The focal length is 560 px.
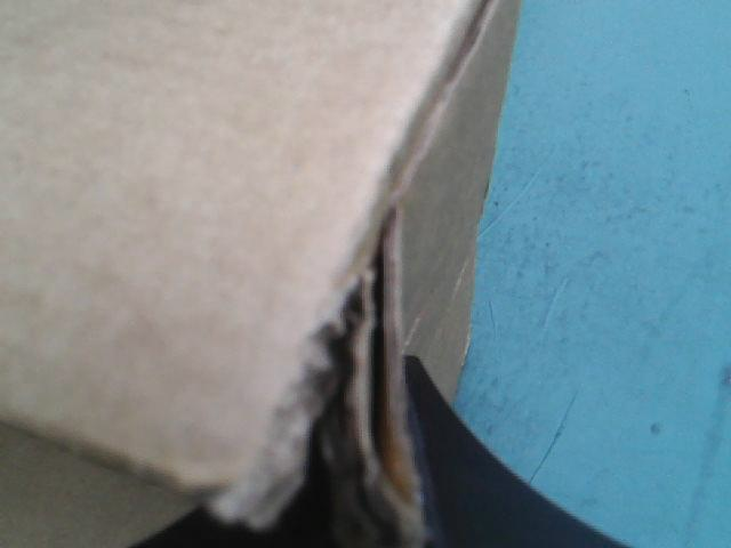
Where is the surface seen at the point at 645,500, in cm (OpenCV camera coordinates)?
(10.8, 9.7, 21.9)

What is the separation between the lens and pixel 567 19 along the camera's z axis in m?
0.33

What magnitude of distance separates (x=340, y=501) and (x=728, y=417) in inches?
8.74

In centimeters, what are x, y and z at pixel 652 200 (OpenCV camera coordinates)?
(13.9, -2.3, 27.4)

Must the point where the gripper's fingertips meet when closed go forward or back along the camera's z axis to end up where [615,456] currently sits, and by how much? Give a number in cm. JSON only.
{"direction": "forward", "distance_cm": 10.4}

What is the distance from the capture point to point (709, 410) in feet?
0.76

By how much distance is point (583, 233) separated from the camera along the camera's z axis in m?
0.27

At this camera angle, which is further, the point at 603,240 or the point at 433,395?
the point at 603,240

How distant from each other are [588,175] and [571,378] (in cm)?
10.4

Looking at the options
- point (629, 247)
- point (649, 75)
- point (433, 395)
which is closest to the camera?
point (433, 395)

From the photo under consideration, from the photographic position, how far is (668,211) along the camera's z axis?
0.888 ft

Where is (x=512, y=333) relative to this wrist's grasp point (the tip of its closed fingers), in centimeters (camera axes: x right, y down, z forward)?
(6.4, 0.6, 12.9)

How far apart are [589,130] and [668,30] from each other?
8.4 cm

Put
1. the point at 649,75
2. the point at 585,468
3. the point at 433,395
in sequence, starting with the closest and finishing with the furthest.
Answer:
the point at 433,395 → the point at 585,468 → the point at 649,75

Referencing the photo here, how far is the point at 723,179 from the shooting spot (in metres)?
0.28

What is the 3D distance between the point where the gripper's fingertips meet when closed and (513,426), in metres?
0.13

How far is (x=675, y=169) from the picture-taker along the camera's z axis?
0.919ft

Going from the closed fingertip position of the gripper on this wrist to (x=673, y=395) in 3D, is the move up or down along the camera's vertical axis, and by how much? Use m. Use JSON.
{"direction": "down", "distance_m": 0.029}

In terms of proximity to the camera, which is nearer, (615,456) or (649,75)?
(615,456)

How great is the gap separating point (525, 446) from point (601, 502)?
0.108 ft

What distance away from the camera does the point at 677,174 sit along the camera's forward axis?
279 millimetres

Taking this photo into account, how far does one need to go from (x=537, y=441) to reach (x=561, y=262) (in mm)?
82

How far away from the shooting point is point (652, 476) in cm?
22.2

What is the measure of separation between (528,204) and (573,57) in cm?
9.9

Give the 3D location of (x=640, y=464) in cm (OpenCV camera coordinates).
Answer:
(10.9, 8.6, 22.5)

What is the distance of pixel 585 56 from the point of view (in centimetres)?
31.6
